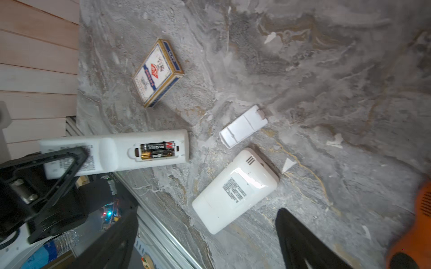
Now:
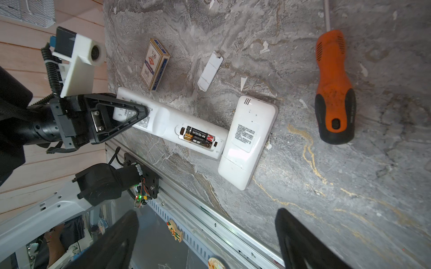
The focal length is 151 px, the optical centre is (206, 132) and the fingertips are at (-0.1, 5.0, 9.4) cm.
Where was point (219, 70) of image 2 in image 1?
[256, 133]
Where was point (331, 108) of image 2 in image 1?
out of view
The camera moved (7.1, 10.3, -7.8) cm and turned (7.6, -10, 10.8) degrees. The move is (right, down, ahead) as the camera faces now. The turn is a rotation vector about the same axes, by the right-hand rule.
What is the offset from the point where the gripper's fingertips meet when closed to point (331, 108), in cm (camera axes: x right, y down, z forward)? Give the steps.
Match in image 1: out of view, so can't triangulate
Estimated depth ≈ 14.0 cm
Right of the camera ≈ 11.8 cm
Down from the camera ≈ -2.1 cm
From the fingertips = (right, down, depth) − fingertips = (11.8, -2.1, 14.0) − (-0.1, 5.0, 9.4) = (11.9, -7.1, 4.6) cm
Between the fingers? no
